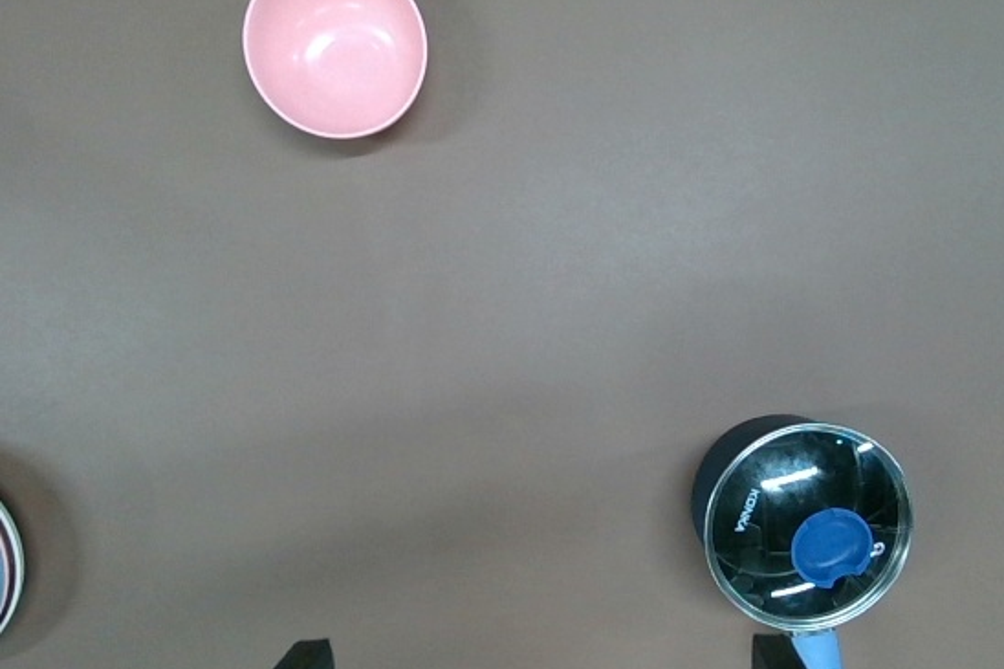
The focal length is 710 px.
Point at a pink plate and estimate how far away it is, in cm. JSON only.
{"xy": [336, 39], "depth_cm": 56.1}
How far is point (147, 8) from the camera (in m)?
0.563
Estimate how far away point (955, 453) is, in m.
0.650
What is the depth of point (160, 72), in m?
0.570
